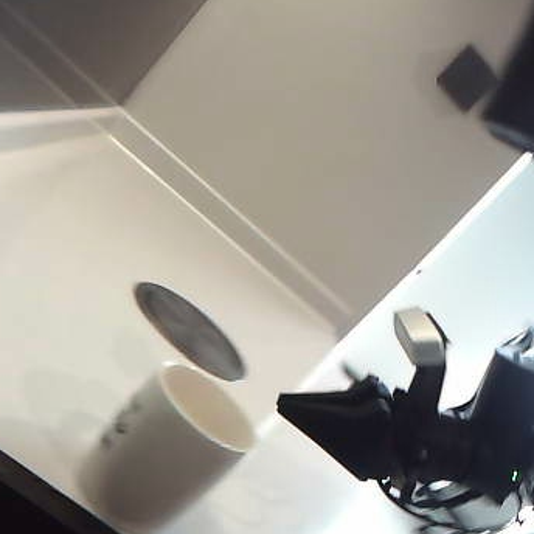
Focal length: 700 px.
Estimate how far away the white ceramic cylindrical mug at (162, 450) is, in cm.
46.7
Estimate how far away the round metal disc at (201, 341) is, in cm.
85.0
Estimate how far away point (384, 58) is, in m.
1.265
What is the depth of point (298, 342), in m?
1.192
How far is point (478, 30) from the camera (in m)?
1.258
